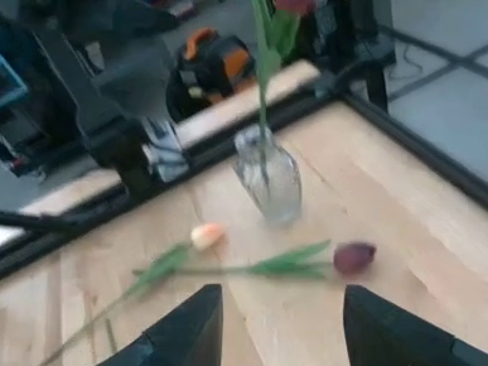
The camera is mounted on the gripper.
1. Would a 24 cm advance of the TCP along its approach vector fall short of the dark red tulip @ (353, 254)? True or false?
True
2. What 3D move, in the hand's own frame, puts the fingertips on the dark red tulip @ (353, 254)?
Right: 10.4 cm / down: 12.5 cm / forward: 31.0 cm
